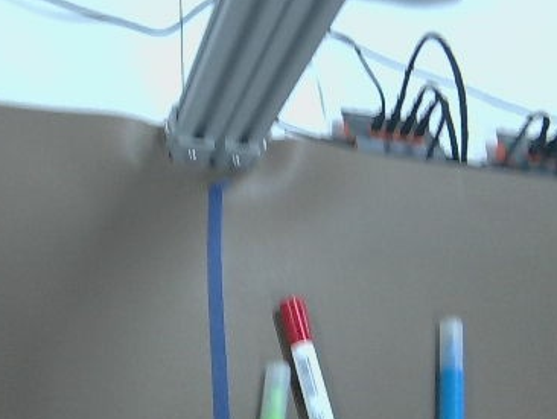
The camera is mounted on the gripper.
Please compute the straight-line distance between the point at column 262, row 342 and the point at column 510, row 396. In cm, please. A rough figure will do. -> Looks like 19 centimeters.
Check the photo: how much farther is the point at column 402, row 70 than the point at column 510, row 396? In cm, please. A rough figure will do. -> The gap is 31 centimeters.
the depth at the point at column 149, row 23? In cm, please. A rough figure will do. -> Somewhere near 73 centimeters.
